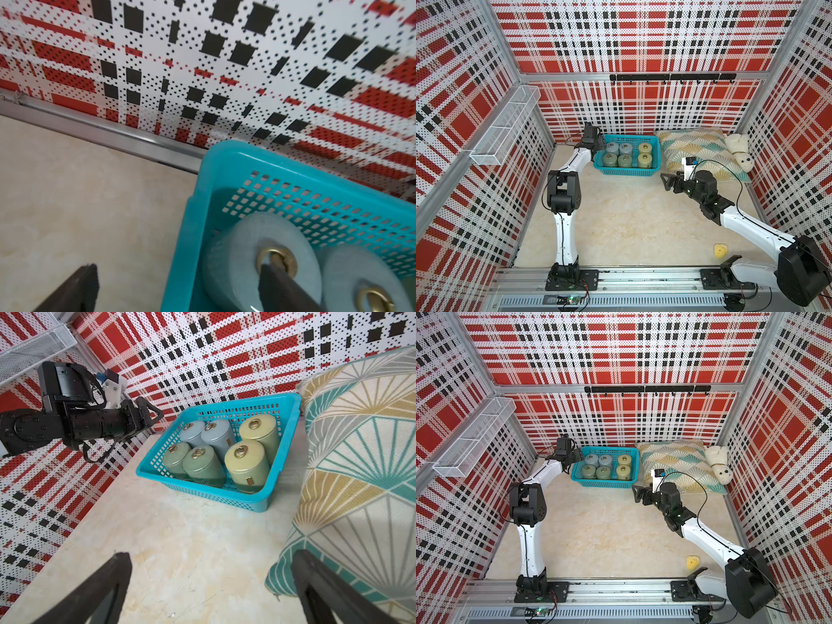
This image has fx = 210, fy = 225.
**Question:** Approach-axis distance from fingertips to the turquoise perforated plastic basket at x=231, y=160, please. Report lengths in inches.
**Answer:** 4.1

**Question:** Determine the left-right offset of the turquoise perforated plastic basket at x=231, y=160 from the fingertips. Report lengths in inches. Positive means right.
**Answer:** +1.9

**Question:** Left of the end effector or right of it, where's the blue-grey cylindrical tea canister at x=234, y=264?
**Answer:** right

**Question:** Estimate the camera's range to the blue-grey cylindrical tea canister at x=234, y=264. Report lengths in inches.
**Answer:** 6.1

